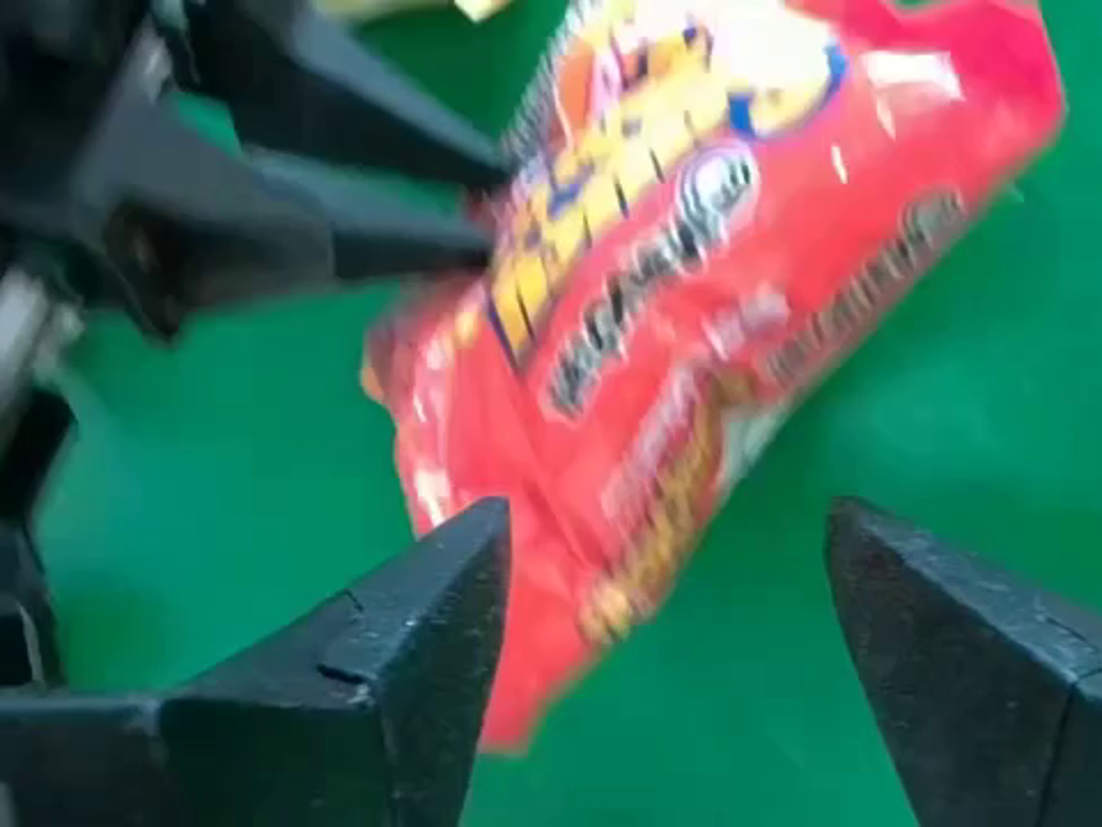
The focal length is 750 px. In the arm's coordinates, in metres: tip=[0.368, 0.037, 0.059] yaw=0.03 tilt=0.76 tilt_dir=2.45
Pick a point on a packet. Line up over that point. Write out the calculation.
Packet: pixel (770, 148)
Where the gripper would land: (829, 531)
Gap right in the image ≈ 0.010 m, ignoring height (the point only appears left of the landing spot because of the viewpoint)
Gap up in the image ≈ 0.061 m
Image right, in the arm's axes = (cos(yaw), sin(yaw)) = (cos(0.03), sin(0.03)) = (1.000, 0.030)
Image up, in the arm's axes = (-sin(yaw), cos(yaw)) = (-0.030, 1.000)
Move = gap right × image right + gap up × image up = 0.010 × (1.000, 0.030) + 0.061 × (-0.030, 1.000) = (0.008, 0.061) m
New position = tip + move = (0.368, 0.037) + (0.008, 0.061) = (0.376, 0.098) m
Distance to move = √(0.008² + 0.061²) = 0.062 m
Lined up to begin with (within 0.02 m)? 0.062 ≥ 0.02, so no
